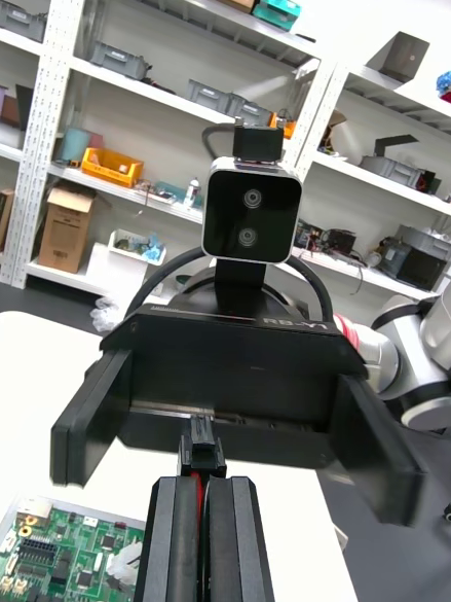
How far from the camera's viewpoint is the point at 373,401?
0.499ft

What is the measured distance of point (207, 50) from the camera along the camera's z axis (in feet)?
7.76

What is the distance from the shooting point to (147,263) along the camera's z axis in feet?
8.12

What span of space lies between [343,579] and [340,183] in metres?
2.52

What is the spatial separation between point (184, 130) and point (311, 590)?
2507mm

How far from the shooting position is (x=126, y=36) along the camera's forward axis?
2.33 meters

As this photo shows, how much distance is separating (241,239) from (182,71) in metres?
2.60

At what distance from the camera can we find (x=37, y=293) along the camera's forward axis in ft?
7.85

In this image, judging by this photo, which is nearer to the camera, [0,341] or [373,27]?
[0,341]

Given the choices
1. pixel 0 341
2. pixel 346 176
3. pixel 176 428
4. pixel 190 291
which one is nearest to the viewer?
pixel 176 428

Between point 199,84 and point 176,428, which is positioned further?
point 199,84

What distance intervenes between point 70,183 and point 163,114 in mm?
719

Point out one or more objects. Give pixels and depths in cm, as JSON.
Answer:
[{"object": "plug", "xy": [203, 459], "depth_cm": 11.1}, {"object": "board", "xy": [63, 576], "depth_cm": 30.2}]

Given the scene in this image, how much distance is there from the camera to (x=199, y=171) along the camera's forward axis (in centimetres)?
262.7

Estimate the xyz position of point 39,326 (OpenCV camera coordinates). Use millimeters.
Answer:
(-425, 59, 906)

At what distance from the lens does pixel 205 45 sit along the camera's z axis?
2356 millimetres

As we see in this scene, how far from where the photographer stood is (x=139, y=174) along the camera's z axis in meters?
2.49

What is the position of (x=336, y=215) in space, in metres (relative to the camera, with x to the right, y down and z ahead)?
(0.759, -0.585, 2.789)
